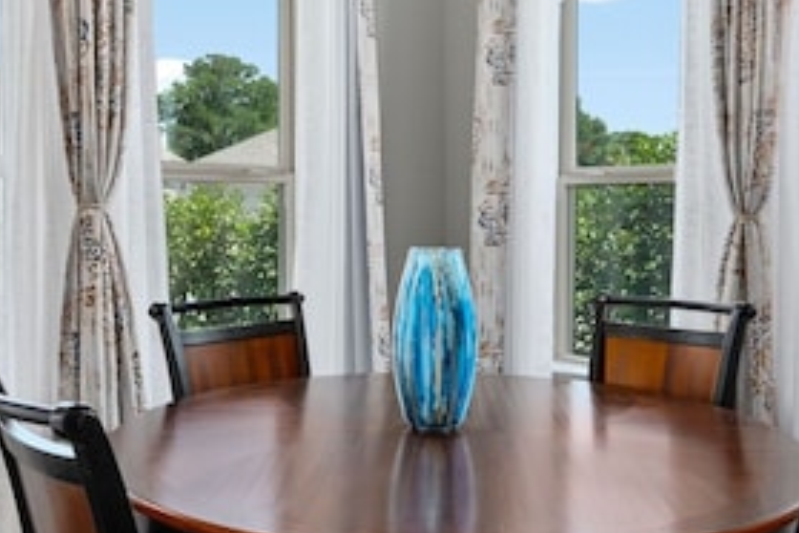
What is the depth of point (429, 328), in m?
1.90
